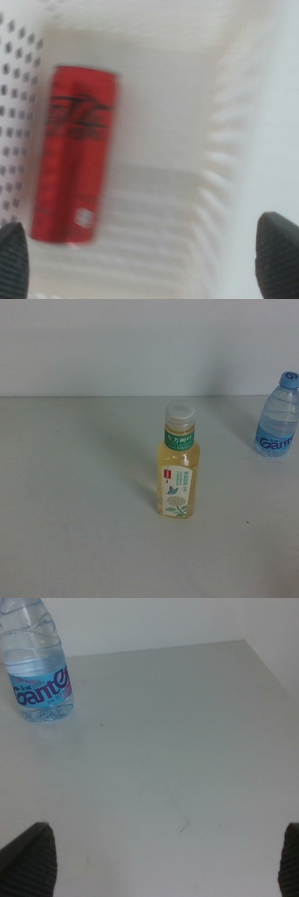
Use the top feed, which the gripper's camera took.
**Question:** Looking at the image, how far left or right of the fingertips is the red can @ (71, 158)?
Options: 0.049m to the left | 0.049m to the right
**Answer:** 0.049m to the left

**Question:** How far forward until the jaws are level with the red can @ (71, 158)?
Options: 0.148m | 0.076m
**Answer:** 0.148m

